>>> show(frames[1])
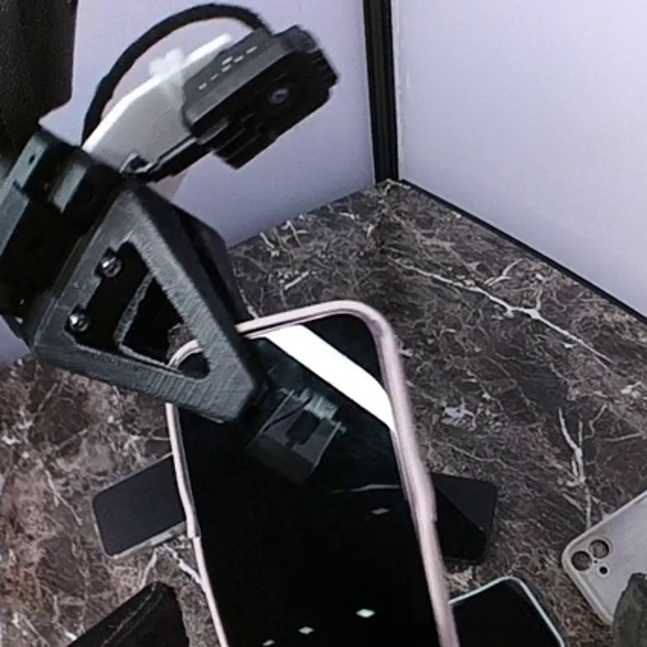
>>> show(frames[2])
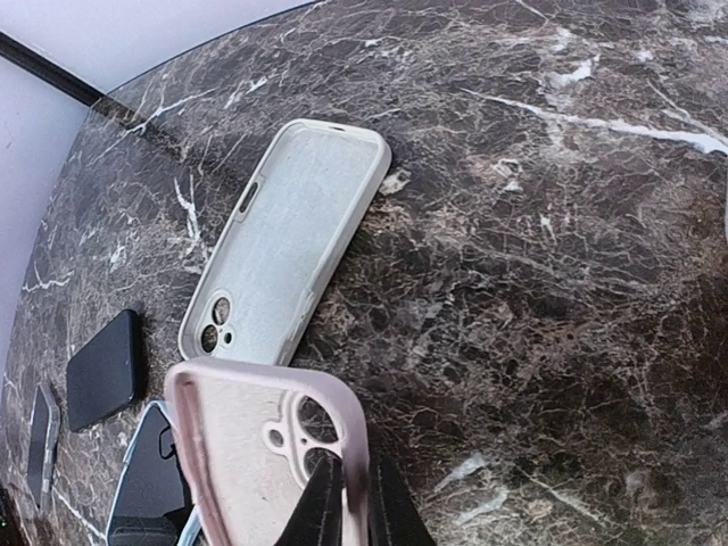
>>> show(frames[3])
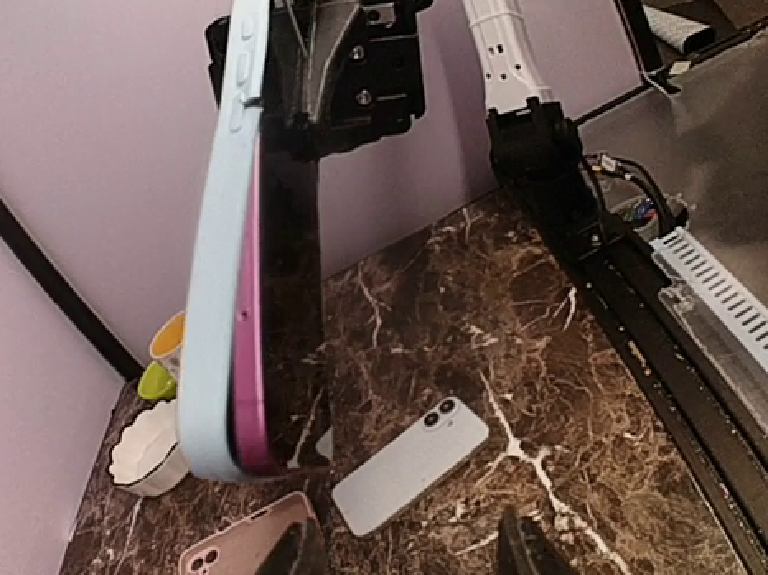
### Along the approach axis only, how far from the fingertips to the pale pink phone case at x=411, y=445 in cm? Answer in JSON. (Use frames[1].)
{"value_cm": 5.1}

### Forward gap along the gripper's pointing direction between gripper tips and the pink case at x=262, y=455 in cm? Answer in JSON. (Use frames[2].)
{"value_cm": 2.1}

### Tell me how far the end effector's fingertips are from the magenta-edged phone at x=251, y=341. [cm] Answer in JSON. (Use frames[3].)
{"value_cm": 5.2}

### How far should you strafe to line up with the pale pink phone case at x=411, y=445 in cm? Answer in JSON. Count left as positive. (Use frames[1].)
{"left_cm": -0.3}

